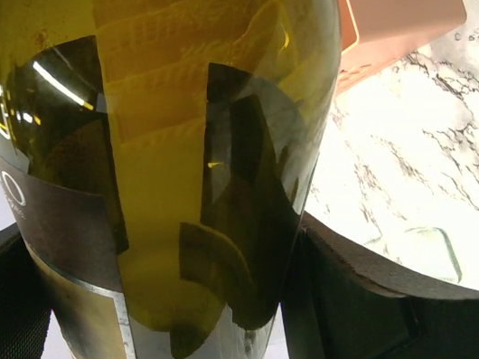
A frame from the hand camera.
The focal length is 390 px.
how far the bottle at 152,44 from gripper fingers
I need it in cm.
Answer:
9.8 centimeters
